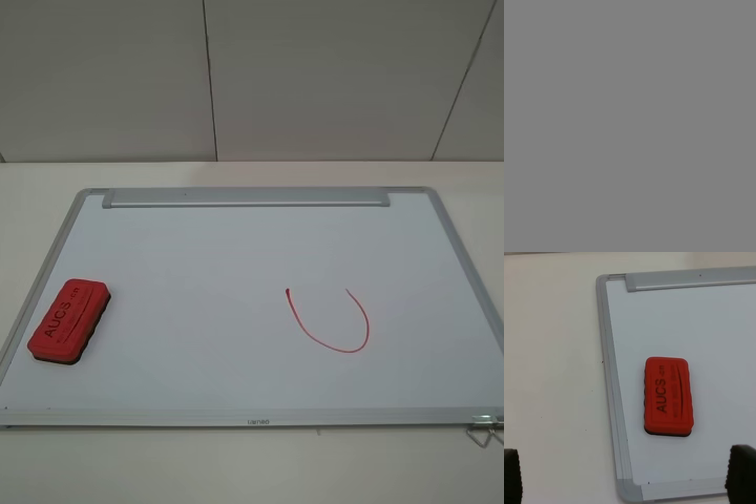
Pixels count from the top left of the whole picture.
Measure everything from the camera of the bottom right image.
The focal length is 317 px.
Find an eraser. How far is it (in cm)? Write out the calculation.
Location: (667, 396)
Edges: (645, 396), (691, 396)
Span in pixels = 691 - 645 = 46 px
Real span ≈ 4.7 cm
Depth = focal length × real span / span in pixels = 317 × 4.7 / 46 = 32.4 cm
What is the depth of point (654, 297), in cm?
42.6
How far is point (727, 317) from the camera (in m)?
0.406
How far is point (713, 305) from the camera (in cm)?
41.8
